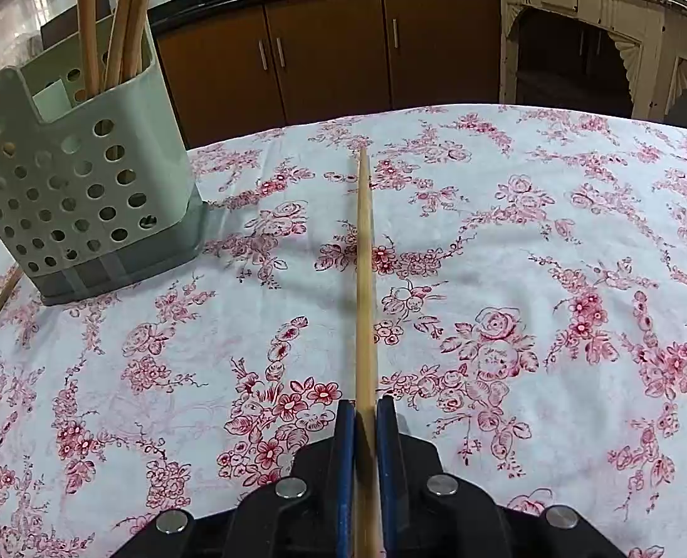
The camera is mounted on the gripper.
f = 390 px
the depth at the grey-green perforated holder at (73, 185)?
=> 15.4 cm
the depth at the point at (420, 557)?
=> 6.1 cm
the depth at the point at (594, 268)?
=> 16.3 cm
